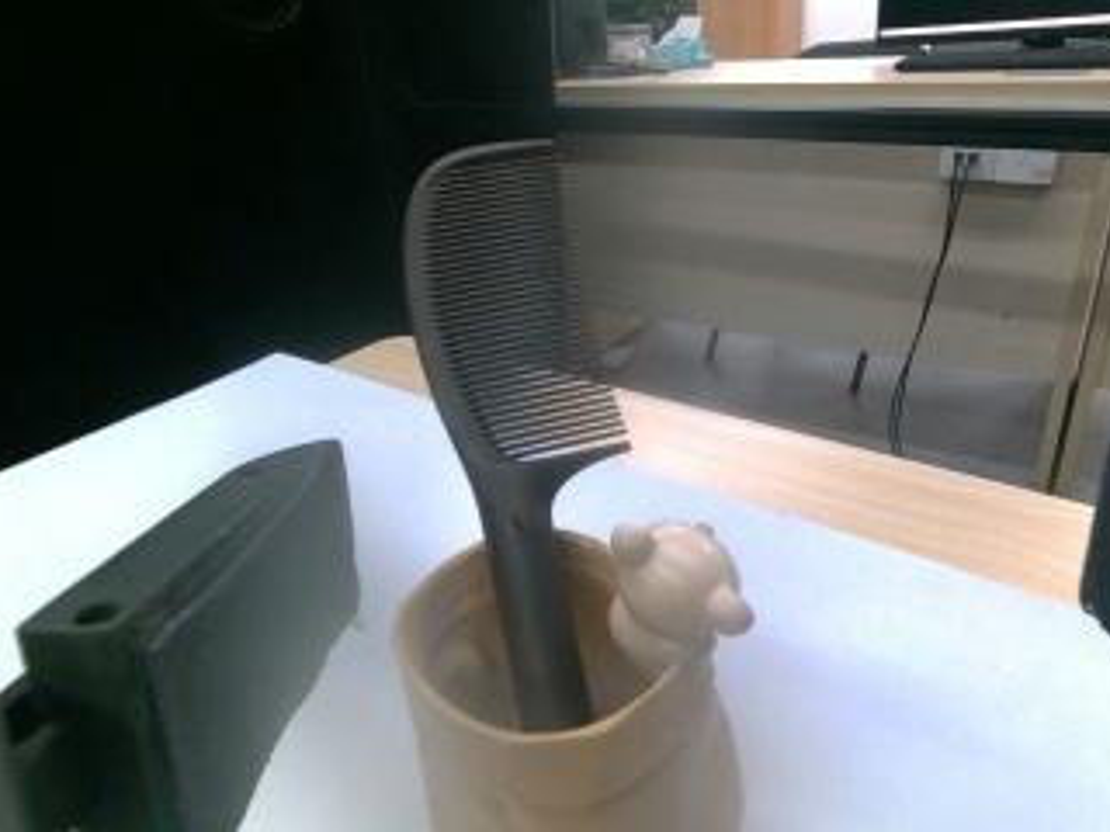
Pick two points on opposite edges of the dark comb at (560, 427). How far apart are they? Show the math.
Real size ≈ 4.7 cm
Endpoints: (458, 453), (619, 413)
Apparent size = √((619 − 458)² + (453 − 413)²) = 166 px
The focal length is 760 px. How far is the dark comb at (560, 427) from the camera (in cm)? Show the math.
Depth = focal length × real size / apparent size = 760 × 4.7 / 166 = 21.5 cm
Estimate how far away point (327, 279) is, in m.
1.40
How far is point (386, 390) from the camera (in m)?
0.48
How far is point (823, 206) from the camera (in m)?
1.41
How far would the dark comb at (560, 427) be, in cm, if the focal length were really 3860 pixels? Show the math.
Depth = focal length × real size / apparent size = 3860 × 4.7 / 166 = 109.3 cm
